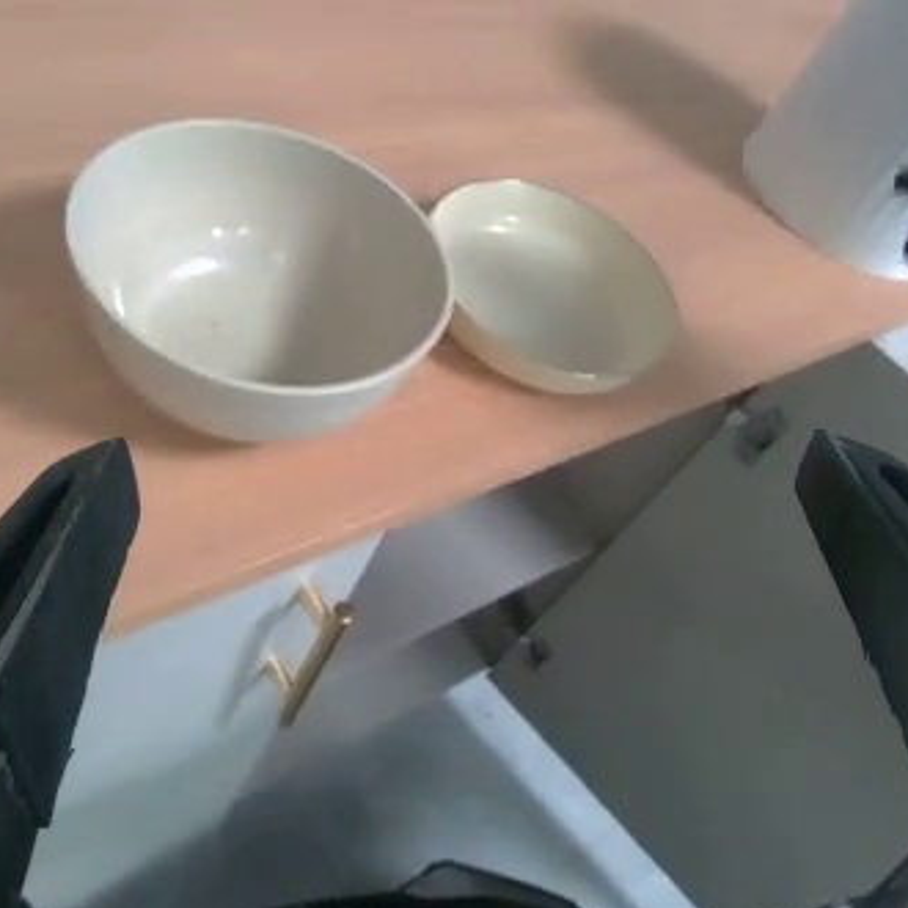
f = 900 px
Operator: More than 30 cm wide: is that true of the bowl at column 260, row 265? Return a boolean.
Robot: false
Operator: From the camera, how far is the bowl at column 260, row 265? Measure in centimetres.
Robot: The bowl at column 260, row 265 sits about 39.9 cm away.
